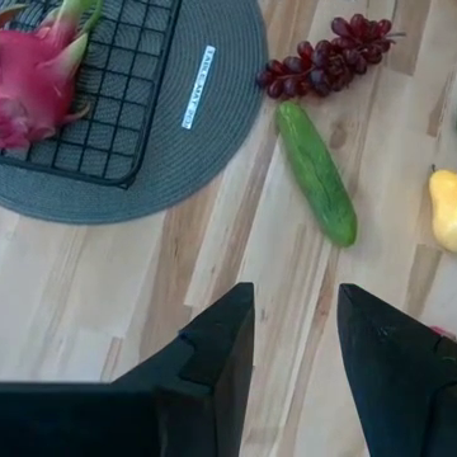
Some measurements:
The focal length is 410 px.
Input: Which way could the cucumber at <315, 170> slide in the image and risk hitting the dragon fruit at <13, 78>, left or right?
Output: left
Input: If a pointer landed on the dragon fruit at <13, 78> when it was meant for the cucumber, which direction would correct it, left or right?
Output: right
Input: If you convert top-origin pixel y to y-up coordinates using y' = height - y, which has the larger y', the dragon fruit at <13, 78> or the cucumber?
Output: the dragon fruit
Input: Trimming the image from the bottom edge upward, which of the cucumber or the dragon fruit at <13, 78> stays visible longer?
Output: the dragon fruit
